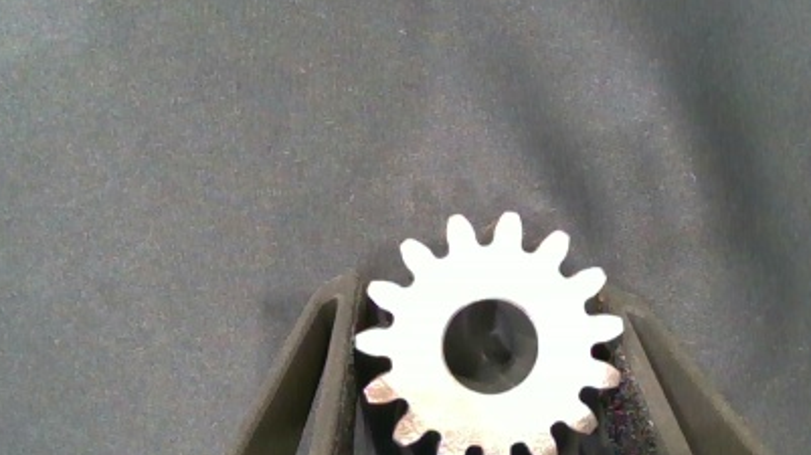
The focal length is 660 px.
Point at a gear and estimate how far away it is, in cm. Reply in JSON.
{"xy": [490, 336], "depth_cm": 11.8}
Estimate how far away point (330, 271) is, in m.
0.119
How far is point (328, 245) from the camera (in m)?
0.119
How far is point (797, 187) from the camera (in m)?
0.122
